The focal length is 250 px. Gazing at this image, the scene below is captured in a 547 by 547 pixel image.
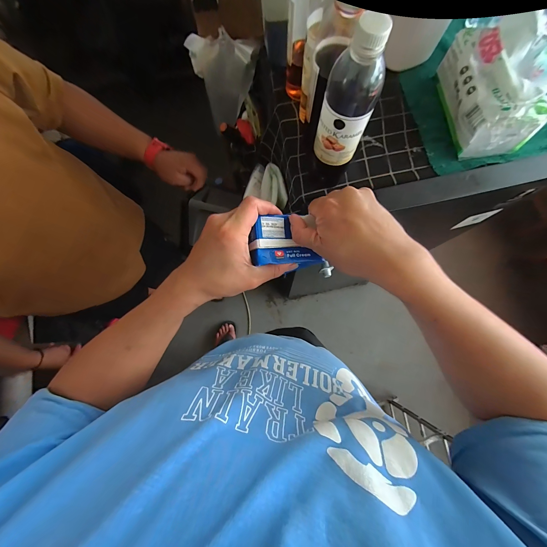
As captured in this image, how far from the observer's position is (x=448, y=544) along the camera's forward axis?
16.2 centimetres

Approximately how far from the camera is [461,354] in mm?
259

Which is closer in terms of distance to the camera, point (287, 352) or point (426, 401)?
point (287, 352)

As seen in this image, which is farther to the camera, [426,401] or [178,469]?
[426,401]

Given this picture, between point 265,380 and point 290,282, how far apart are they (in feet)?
4.000

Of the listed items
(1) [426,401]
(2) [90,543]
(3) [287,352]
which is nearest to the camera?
(2) [90,543]

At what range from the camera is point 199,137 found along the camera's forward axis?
7.231 feet

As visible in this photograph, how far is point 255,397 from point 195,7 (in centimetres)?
77.9

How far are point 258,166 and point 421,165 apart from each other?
1.191ft

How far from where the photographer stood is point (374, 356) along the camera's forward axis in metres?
1.458

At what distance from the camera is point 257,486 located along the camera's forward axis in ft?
0.572

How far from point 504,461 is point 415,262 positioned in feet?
0.607

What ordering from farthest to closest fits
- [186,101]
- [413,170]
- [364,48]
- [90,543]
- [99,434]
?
[186,101], [413,170], [364,48], [99,434], [90,543]

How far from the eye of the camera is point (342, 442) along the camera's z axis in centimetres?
22.2

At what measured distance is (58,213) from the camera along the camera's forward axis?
530mm

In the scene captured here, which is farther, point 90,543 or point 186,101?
point 186,101

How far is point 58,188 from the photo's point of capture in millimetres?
510

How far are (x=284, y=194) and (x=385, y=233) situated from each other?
13.68 inches

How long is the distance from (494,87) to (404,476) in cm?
56.0

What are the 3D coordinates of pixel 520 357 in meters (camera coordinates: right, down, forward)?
(0.232, 0.079, 0.234)

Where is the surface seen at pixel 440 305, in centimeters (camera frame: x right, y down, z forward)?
(15.6, 3.0, 23.3)

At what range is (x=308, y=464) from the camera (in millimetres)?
197

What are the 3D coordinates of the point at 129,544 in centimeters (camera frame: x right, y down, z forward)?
(-8.3, 15.5, 14.3)
